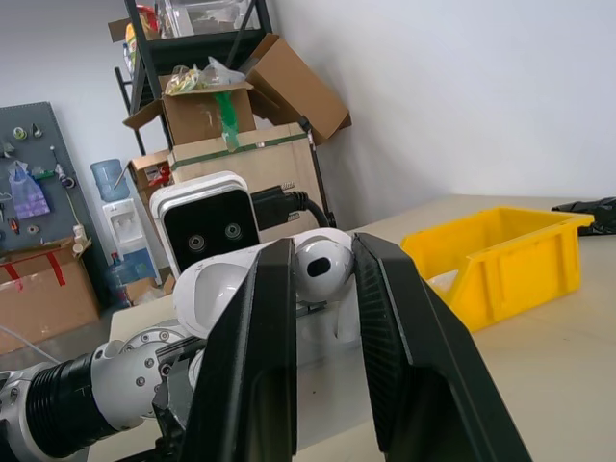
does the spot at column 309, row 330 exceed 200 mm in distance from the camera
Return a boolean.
False
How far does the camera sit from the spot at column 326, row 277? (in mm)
~97 mm
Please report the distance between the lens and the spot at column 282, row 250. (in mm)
~86 mm
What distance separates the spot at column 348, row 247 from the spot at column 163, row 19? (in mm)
~1262 mm
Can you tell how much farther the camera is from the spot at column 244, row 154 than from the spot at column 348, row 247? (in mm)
~798 mm
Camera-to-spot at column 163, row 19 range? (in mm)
~1103 mm
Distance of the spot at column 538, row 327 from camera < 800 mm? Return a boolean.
True
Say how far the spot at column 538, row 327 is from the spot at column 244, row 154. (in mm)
~706 mm
